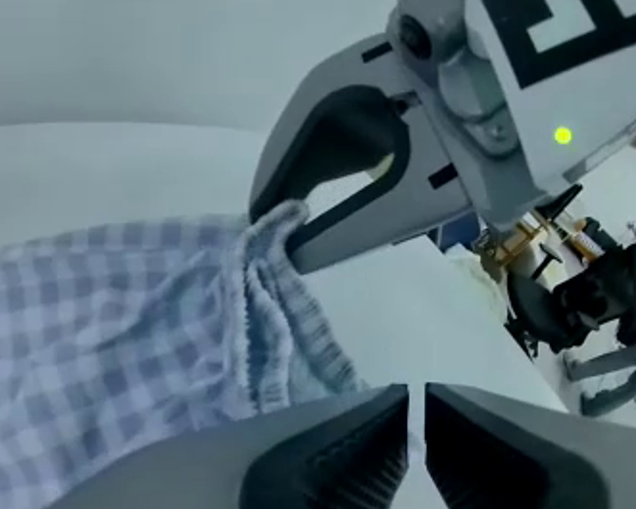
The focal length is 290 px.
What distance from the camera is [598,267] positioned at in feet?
4.18

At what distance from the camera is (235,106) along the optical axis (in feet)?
1.65

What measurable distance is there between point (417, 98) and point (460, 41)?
0.03 metres

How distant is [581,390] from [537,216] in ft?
5.00

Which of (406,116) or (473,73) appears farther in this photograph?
(406,116)

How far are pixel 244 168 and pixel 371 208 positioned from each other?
0.23 m

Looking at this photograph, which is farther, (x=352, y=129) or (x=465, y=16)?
(x=352, y=129)

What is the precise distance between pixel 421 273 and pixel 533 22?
0.25m

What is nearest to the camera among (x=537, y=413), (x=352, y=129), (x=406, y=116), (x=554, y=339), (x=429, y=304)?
(x=537, y=413)

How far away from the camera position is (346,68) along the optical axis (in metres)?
0.13

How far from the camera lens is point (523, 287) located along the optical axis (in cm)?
147.7

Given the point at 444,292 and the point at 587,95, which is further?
the point at 444,292

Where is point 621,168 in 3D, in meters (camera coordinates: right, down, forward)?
(4.104, -1.254, 2.485)

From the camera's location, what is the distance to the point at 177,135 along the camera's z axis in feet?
1.07

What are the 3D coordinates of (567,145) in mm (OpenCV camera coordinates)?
(77, -36, 66)

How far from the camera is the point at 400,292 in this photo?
0.26 metres

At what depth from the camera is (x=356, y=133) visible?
14.7 cm

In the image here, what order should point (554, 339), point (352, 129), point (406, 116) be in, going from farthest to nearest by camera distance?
point (554, 339) → point (352, 129) → point (406, 116)

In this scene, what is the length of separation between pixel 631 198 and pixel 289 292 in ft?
16.12

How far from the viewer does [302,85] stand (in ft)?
0.48

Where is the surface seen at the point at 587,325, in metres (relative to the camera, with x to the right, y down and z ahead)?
(1.497, 0.446, 1.169)

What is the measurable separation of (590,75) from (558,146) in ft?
0.09

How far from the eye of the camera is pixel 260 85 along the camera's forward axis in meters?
0.49
